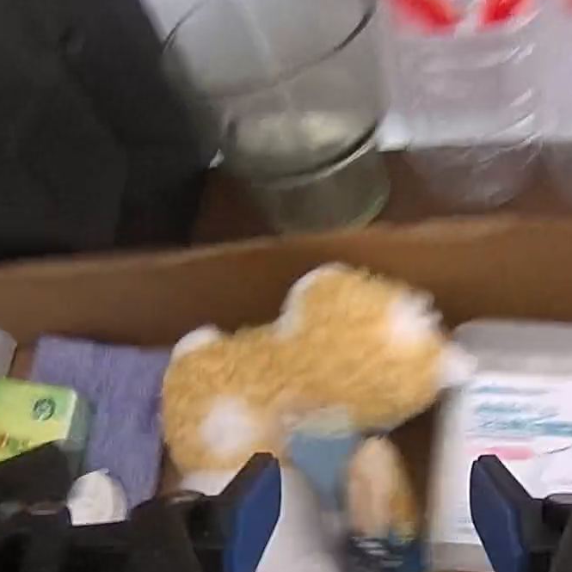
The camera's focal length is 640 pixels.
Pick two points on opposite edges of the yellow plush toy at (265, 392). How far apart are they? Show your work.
Real size: about 10.1 cm
Opposite edges: (166, 444), (433, 307)
Size in pixels = sqrt((433 - 166)^2 + (444 - 307)^2) = 300 px
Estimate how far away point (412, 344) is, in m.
0.20
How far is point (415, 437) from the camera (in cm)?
22.9
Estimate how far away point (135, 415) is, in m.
0.25
